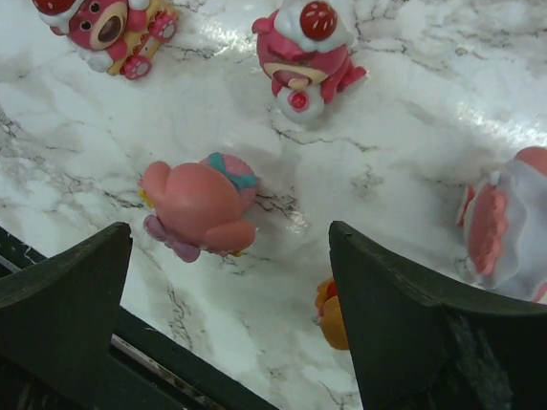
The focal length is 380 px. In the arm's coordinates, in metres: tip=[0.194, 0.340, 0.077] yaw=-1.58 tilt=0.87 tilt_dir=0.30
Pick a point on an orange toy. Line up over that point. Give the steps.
Orange toy: at (332, 315)
Going straight down, the gripper lands at: (249, 222)
Offset right in the image ≈ 0.037 m
Offset up in the image ≈ -0.040 m
Image right, in the arm's axes = (cos(yaw), sin(yaw)) = (cos(-1.58), sin(-1.58)) = (-0.009, -1.000)
Image up, in the arm's axes = (-sin(yaw), cos(yaw)) = (1.000, -0.009)
Move = offset right · image right + offset up · image up = 0.037 · (-0.009, -1.000) + (-0.040) · (1.000, -0.009) = (-0.040, -0.037) m
Goal = tip + move = (0.194, 0.340) + (-0.040, -0.037) = (0.154, 0.303) m
Length of the move = √((-0.040)² + (-0.037)²) = 0.054 m
Lined up already (within 0.02 m)? 0.054 ≥ 0.02, so no
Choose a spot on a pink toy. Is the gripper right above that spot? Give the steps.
Pink toy: at (197, 205)
Going straight down, the gripper lands at: (249, 222)
Offset right in the image ≈ -0.018 m
Offset up in the image ≈ 0.009 m
Image right, in the arm's axes = (cos(yaw), sin(yaw)) = (cos(-1.58), sin(-1.58)) = (-0.009, -1.000)
Image up, in the arm's axes = (-sin(yaw), cos(yaw)) = (1.000, -0.009)
Move = offset right · image right + offset up · image up = -0.018 · (-0.009, -1.000) + 0.009 · (1.000, -0.009) = (0.009, 0.018) m
Goal = tip + move = (0.194, 0.340) + (0.009, 0.018) = (0.203, 0.358) m
Length of the move = √(0.009² + 0.018²) = 0.02012 m
Lined up (within 0.02 m)? 0.02012 ≥ 0.02, so no
